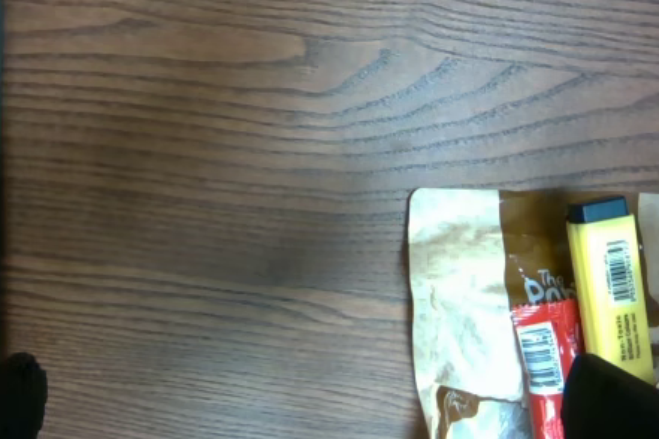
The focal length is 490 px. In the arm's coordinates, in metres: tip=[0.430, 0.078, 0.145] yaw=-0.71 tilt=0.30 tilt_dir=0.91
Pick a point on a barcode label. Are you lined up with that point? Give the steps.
Barcode label: at (620, 285)
Spot straight below the gripper: (296, 228)
Offset right in the image ≈ 0.139 m
Offset up in the image ≈ -0.014 m
Image right, in the arm's axes = (cos(yaw), sin(yaw)) = (cos(-0.71), sin(-0.71)) = (0.758, -0.652)
Image up, in the arm's axes = (-sin(yaw), cos(yaw)) = (0.652, 0.758)
Move = offset right × image right + offset up × image up = 0.139 × (0.758, -0.652) + (-0.014) × (0.652, 0.758) = (0.096, -0.101) m
New position = tip + move = (0.430, 0.078) + (0.096, -0.101) = (0.526, -0.023) m
Distance to move = √(0.096² + (-0.101)²) = 0.139 m
Lined up (within 0.02 m)? 0.139 ≥ 0.02, so no
